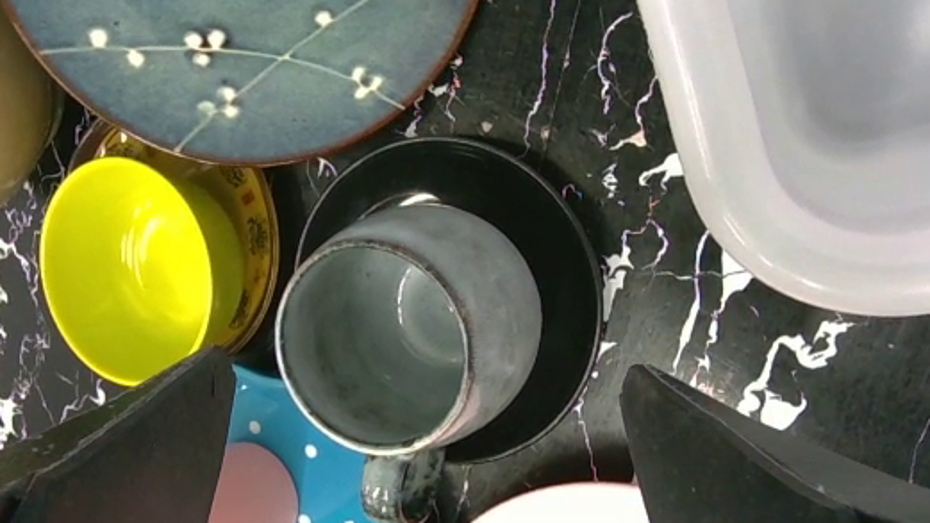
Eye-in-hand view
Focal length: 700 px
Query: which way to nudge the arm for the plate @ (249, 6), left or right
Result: Left.
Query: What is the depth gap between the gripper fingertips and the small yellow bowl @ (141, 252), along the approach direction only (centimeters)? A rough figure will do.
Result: Approx. 18 cm.
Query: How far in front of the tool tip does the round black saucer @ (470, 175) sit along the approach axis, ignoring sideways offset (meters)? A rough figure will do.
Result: Approx. 0.15 m.
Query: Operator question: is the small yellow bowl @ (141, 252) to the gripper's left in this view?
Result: Yes.
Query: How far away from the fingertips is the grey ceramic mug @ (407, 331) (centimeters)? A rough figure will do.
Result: Approx. 19 cm.
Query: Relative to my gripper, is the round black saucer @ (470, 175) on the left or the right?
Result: Right.
